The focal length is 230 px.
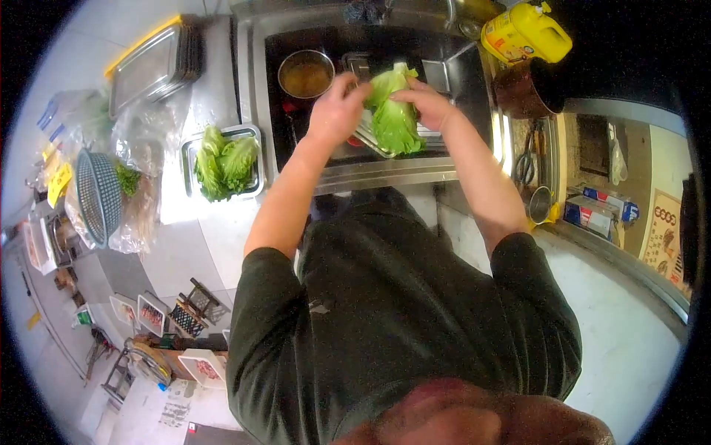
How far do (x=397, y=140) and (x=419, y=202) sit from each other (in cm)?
115.1

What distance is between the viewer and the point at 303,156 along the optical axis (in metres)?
0.35

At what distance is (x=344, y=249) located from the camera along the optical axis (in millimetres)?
388

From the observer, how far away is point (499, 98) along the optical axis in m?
0.52

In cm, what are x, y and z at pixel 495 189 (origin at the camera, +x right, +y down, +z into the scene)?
(24.0, -6.8, 31.1)

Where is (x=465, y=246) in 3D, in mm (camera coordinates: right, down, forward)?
(666, 90, 1169)

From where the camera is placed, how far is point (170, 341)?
4.507 feet

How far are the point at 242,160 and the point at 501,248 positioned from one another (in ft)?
1.82

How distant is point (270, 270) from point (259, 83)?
47.3 centimetres

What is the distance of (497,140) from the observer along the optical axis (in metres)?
0.57

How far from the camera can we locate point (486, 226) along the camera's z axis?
327mm

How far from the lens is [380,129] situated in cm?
37.4

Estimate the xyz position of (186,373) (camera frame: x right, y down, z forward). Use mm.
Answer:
(-1321, 1169, 1245)

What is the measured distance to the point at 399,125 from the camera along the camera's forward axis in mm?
358

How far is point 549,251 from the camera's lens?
0.54 metres
